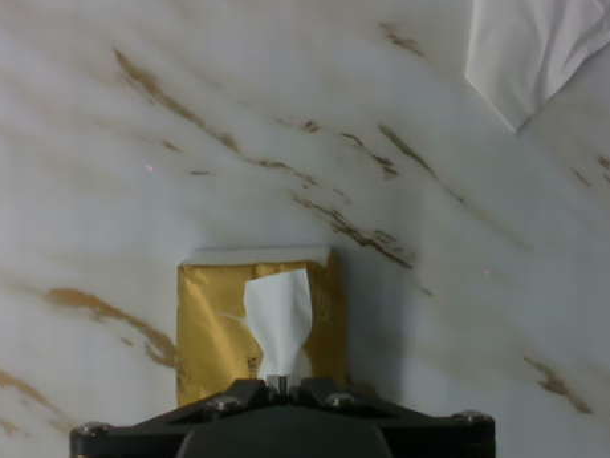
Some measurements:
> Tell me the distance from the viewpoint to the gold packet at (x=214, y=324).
about 0.324 m
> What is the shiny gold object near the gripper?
It is a packet of tissues.
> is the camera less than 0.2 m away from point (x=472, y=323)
no
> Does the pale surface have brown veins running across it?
Yes, it does.
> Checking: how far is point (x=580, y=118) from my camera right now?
about 0.367 m
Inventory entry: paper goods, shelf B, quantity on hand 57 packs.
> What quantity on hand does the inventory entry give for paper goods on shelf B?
The entry gives 57 packs.
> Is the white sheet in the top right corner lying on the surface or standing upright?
It is lying on the surface.
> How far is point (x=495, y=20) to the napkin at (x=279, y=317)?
about 0.217 m
